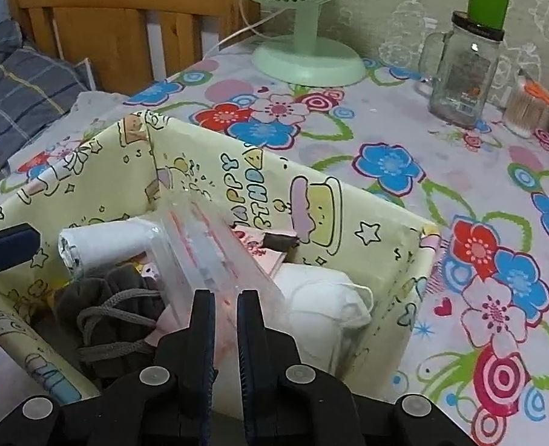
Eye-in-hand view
Roughly how far is the yellow cartoon-print fabric basket at [378, 229] from the surface at [259, 328] in the actual scene, in cm? Answer in JSON.

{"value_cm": 10.4}

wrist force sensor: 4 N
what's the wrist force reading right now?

4 N

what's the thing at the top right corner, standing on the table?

A clear glass jar or mug with a green top

What's the difference between how far the yellow cartoon-print fabric basket at [378, 229] is and how far the surface at [59, 385] is from the camera, in cm? Answer in JSON.

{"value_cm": 8.1}

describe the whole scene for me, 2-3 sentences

A pale yellow fabric basket with a colourful print sits on a table with a floral tablecloth, holding a translucent plastic packet, a dark grey bundle and some white items. Dark gripper fingers reach in from the bottom edge. Behind it are a pale green round base, a clear glass container with a green top and part of a wooden chair.

Is the surface at [259, 328] nearer the camera than the surface at [391, 22] is? Answer in JSON.

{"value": true}

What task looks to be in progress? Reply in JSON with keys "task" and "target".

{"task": "picking up or placing an item at the basket", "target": "clear plastic bag or packet"}

